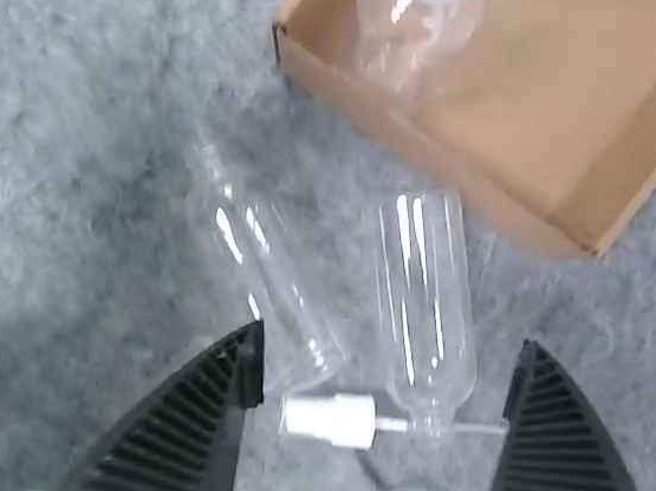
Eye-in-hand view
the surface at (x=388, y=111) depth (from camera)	20 cm
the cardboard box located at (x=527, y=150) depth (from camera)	25 cm
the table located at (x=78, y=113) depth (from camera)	24 cm
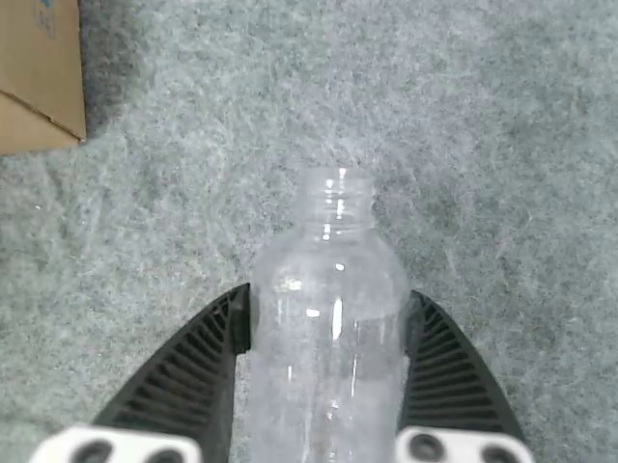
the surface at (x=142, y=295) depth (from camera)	18 cm
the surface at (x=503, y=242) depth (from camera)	18 cm
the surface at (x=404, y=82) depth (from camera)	18 cm
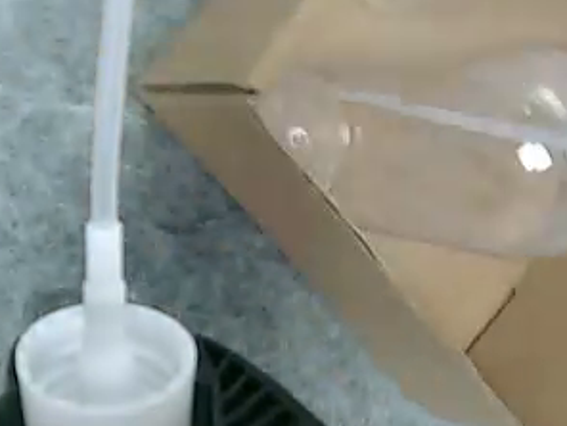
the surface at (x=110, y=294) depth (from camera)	12 cm
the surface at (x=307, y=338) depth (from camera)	24 cm
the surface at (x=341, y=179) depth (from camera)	23 cm
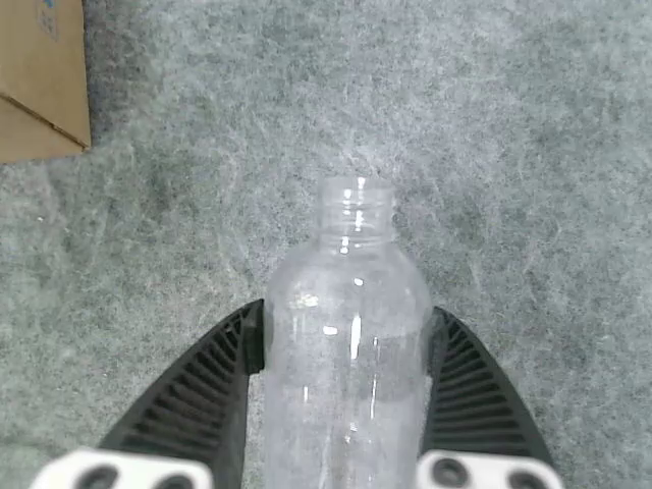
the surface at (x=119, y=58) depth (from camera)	19 cm
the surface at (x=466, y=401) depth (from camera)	10 cm
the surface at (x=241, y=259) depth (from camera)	18 cm
